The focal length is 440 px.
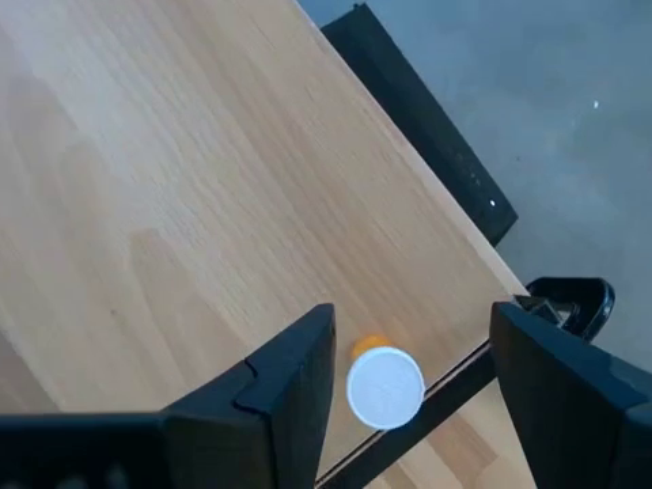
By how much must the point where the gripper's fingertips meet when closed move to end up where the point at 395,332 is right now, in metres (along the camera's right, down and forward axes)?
(0.010, 0.023, 0.101)

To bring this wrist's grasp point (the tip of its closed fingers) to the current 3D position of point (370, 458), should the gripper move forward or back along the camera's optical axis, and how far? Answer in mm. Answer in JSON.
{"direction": "forward", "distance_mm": 67}

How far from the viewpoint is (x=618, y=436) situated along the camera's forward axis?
0.055m

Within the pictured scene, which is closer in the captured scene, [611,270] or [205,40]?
[205,40]

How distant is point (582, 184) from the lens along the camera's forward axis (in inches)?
45.93

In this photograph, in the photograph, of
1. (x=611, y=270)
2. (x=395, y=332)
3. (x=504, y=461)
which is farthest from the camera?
(x=611, y=270)

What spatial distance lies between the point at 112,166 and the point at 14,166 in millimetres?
43

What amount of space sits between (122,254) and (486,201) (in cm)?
58.2

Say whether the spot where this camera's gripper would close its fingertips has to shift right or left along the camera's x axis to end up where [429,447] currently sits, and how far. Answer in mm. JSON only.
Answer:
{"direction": "right", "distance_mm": 60}

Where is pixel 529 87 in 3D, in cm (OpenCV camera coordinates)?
(57.7, -44.7, 119.1)

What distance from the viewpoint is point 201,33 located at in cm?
22.2

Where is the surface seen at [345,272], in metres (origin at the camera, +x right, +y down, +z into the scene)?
(0.010, 0.013, 0.211)

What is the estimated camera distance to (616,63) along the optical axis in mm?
1195

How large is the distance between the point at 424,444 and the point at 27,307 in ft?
0.931

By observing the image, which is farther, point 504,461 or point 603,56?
point 603,56

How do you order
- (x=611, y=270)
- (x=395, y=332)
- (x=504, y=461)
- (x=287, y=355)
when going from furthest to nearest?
(x=611, y=270), (x=504, y=461), (x=395, y=332), (x=287, y=355)

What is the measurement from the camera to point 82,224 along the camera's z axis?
0.216m

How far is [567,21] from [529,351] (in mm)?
1473

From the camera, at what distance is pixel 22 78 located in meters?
0.222

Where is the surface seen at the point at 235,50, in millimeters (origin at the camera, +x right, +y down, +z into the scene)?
(-43, -94, 221)

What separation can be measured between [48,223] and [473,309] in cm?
20.2

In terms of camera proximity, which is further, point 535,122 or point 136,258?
point 535,122

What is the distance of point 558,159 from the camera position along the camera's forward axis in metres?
1.173

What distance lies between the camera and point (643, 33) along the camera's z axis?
3.943ft

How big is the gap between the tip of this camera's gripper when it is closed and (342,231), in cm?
11.0

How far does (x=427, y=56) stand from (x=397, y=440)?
1.217 metres

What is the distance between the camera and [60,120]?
220 millimetres
